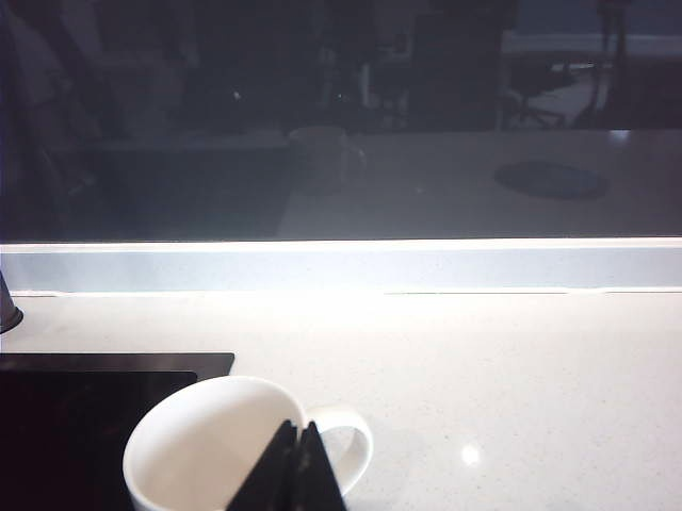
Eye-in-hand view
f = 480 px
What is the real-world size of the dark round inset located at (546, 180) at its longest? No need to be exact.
115 millimeters
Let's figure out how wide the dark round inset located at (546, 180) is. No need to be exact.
34 millimeters
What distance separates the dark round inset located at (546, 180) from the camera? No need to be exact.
492 millimeters
